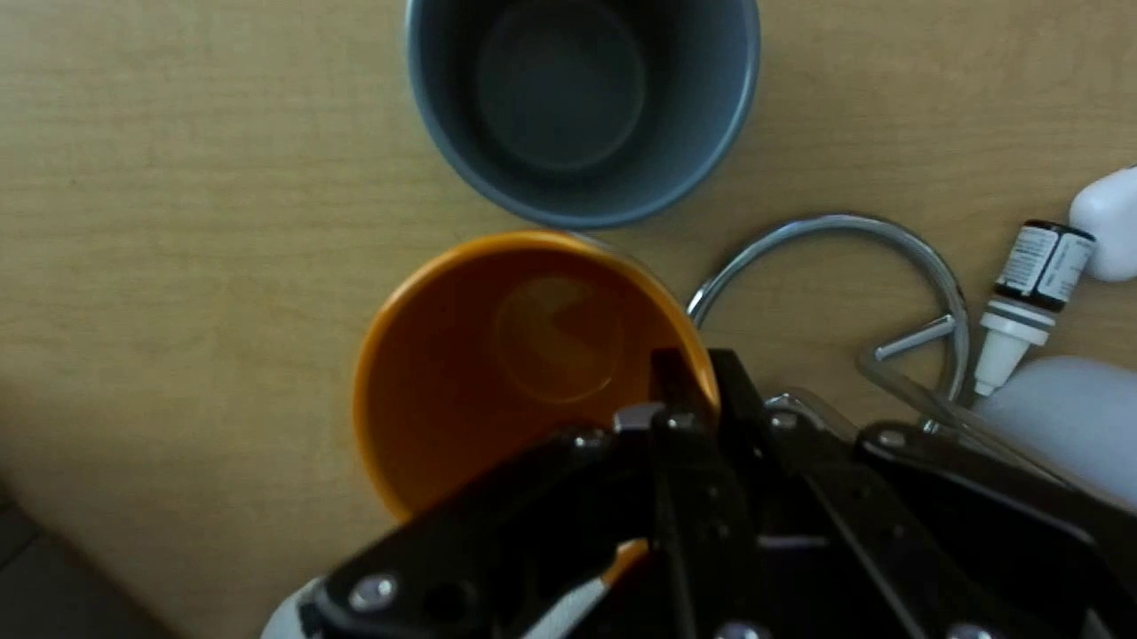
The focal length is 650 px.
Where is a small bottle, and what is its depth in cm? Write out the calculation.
Position in the image: (1052, 251)
Endpoints: (979, 394), (1064, 225)
Size in pixels = √((1064 - 979)² + (394 - 225)²) = 189 px
Real size ≈ 7.7 cm
Depth = focal length × real size / size in pixels = 650 × 7.7 / 189 = 26.5 cm
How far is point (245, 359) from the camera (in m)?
0.262
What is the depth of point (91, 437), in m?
0.263
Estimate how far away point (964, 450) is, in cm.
11.7
